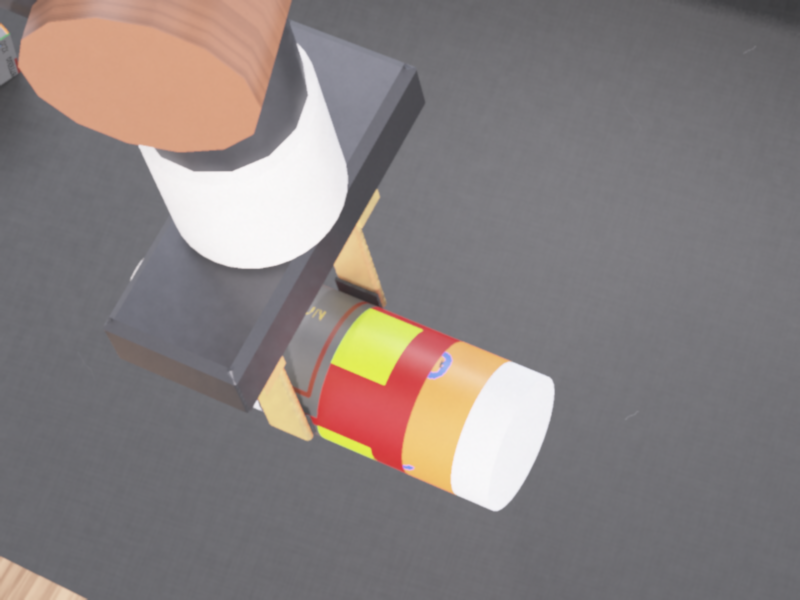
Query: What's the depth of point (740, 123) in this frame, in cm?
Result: Approximately 136.8 cm
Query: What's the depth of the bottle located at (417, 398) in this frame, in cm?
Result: Approximately 100.9 cm
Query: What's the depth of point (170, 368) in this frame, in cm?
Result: Approximately 91.9 cm
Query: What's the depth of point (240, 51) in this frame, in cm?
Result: Approximately 77.5 cm
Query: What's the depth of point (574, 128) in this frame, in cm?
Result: Approximately 136.9 cm
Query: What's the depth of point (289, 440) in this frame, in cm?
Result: Approximately 130.1 cm
